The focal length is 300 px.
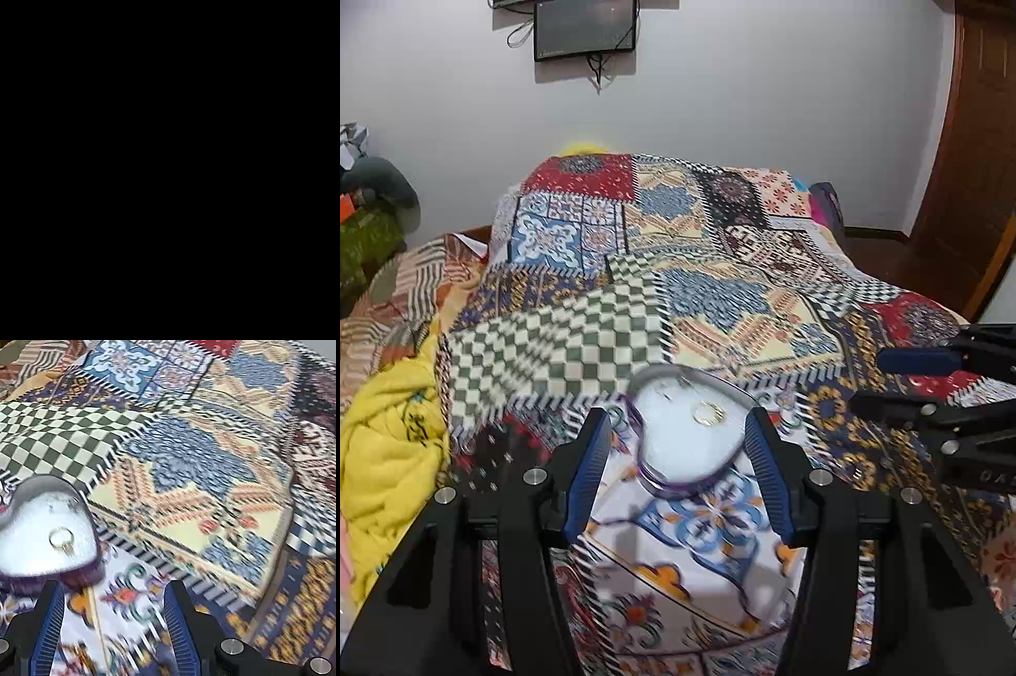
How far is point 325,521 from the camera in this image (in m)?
0.318

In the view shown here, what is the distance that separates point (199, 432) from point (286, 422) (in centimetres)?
24.9

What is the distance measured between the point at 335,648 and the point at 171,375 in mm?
515

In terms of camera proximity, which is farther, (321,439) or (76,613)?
(321,439)

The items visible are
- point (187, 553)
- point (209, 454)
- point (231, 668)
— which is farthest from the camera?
point (209, 454)

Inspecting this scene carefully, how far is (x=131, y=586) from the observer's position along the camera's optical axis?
230 millimetres

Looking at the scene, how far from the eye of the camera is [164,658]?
200 millimetres

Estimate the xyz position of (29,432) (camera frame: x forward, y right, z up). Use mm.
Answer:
(293, -146, 82)

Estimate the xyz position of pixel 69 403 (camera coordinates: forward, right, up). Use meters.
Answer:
(0.476, -0.162, 0.180)

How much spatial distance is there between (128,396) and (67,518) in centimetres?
32.4

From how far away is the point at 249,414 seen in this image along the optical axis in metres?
0.500

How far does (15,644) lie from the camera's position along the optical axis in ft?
0.235

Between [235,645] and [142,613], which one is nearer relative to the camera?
[235,645]

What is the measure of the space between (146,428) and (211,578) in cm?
17.7

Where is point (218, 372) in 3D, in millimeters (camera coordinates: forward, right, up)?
(549, 107, 263)

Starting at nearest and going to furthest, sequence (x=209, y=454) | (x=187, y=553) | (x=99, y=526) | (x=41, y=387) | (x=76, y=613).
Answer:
(x=76, y=613), (x=187, y=553), (x=99, y=526), (x=209, y=454), (x=41, y=387)

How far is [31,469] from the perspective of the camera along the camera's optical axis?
0.281 meters

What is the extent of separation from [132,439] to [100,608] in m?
0.161

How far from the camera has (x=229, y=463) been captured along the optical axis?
0.970 ft

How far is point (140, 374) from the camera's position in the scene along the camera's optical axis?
1.711 feet

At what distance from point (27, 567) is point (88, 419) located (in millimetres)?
181

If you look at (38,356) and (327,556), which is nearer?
(327,556)

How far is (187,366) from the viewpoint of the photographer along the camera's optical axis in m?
0.552
